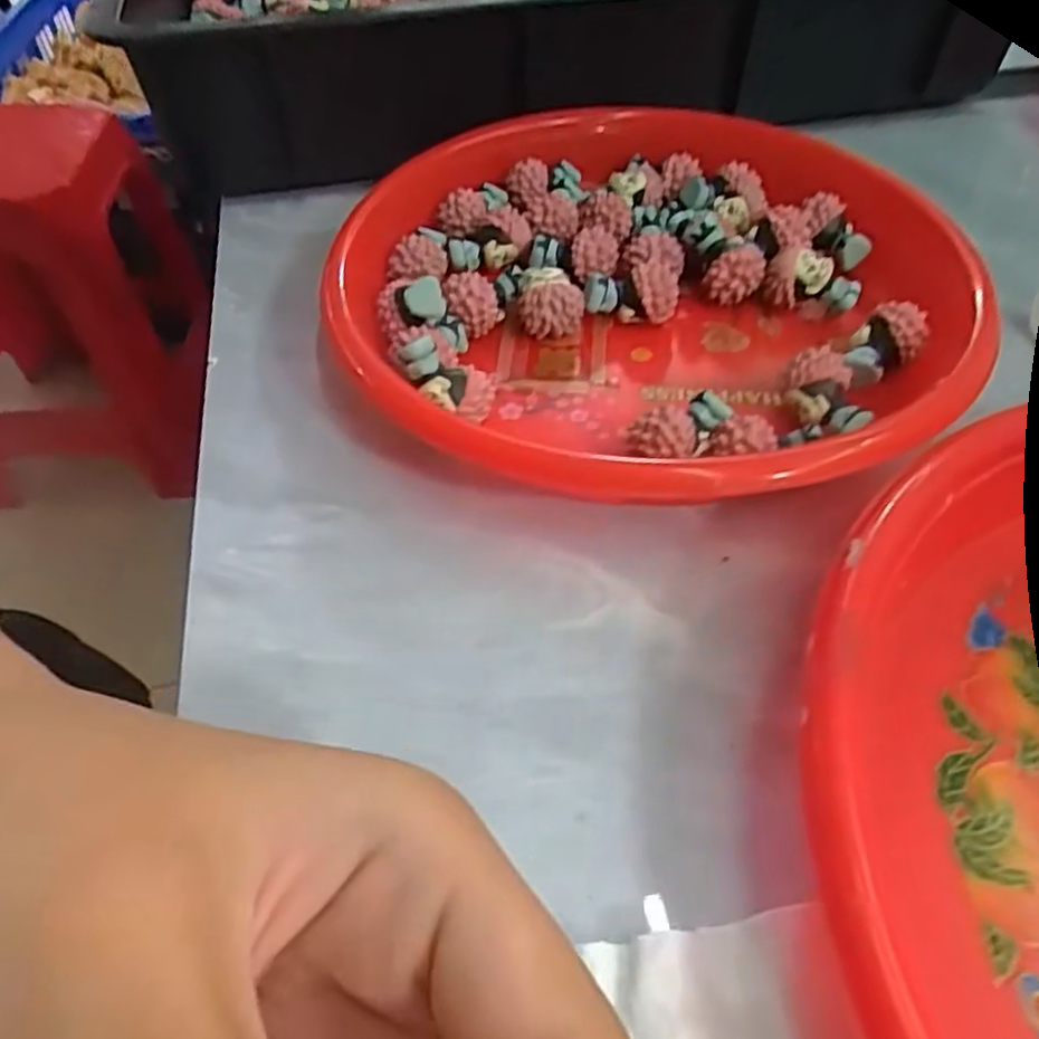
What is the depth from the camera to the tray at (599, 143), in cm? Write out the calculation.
Edge pixels: (319, 305), (997, 305)
Physical span across the line of sight ≈ 21.6 cm
Apparent span = 997 − 319 = 678 px
Focal length ≈ 770 px
Depth = focal length × physical span ÷ apparent span = 770 × 21.6 ÷ 678 = 24.5 cm
